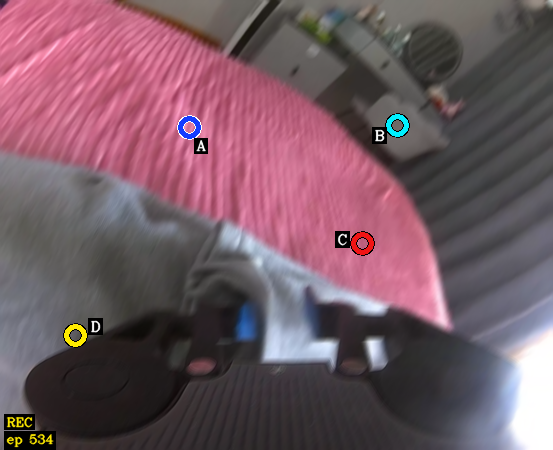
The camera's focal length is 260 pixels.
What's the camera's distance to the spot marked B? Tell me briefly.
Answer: Approximately 1.149m.
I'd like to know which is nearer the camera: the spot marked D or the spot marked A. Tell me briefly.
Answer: Looks like the spot marked D.
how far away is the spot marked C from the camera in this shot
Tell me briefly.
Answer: Close to 0.334m.
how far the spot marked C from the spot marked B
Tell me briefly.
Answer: Estimated: 1.108m.
